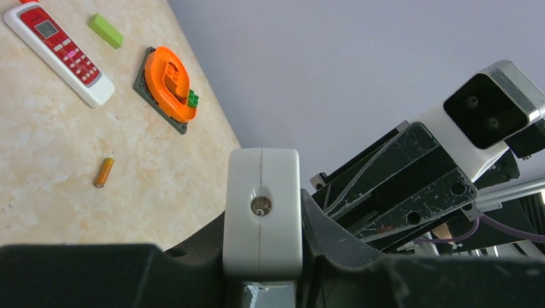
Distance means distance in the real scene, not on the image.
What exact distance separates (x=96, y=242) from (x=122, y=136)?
0.161m

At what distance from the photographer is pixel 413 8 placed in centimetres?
70.1

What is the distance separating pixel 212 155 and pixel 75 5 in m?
0.357

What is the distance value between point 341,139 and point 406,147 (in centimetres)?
66.0

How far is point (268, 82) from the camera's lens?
0.819 metres

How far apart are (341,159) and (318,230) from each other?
799mm

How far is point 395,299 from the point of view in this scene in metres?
0.033

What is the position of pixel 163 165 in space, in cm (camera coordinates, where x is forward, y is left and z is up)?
(50.0, 18.2, -2.0)

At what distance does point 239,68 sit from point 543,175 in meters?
0.868

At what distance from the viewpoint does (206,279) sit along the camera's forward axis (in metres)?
0.059

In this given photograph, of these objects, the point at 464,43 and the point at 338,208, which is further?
the point at 464,43

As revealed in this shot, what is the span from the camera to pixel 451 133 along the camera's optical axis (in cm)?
20.5

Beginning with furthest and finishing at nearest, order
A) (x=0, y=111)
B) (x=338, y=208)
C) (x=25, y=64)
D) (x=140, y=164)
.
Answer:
(x=140, y=164), (x=25, y=64), (x=0, y=111), (x=338, y=208)

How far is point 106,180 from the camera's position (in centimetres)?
38.3

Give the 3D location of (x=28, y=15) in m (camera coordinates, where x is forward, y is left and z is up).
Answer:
(0.344, 0.281, 0.160)

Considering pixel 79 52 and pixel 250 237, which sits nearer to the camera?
pixel 250 237

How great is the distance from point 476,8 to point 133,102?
76.2 cm

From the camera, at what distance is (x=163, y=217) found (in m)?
0.457

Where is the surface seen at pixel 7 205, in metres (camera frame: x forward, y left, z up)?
(0.273, 0.245, -0.047)

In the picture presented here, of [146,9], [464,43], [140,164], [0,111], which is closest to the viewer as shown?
[0,111]

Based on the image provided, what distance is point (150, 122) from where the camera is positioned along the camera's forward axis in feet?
1.671

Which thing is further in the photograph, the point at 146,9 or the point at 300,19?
the point at 300,19

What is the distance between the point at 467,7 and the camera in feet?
2.235
